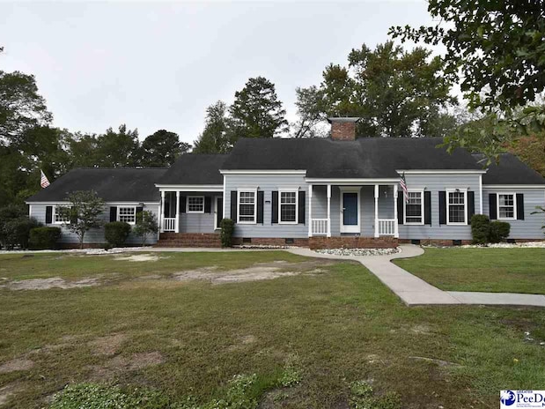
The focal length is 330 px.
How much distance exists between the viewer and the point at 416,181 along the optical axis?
56.5 ft

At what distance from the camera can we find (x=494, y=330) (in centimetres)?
404

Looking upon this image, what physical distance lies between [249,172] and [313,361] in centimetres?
1483

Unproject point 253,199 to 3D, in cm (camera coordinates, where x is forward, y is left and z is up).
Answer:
(1761, 104, 27)

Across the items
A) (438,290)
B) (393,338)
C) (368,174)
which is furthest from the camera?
(368,174)

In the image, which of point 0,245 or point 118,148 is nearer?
point 0,245

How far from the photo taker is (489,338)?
3715mm

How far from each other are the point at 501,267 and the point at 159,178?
18779 millimetres

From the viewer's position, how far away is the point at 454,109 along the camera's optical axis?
33918 mm

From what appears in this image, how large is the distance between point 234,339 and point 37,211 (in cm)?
2079

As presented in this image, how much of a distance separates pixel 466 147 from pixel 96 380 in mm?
4092

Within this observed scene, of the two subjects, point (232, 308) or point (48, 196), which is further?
point (48, 196)

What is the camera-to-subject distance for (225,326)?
14.0 ft

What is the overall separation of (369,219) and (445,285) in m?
10.6

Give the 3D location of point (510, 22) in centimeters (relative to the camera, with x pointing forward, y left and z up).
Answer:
(294, -214, 163)

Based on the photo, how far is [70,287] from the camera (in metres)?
7.06

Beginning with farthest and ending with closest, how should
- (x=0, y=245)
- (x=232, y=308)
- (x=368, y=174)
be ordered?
(x=0, y=245)
(x=368, y=174)
(x=232, y=308)

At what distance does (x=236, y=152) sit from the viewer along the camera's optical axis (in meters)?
19.1

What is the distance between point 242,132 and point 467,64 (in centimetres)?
3375

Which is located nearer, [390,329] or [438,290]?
[390,329]

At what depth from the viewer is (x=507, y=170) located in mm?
18242

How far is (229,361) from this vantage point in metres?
3.18

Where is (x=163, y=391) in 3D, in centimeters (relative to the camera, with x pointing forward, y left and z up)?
(264, 88, -151)
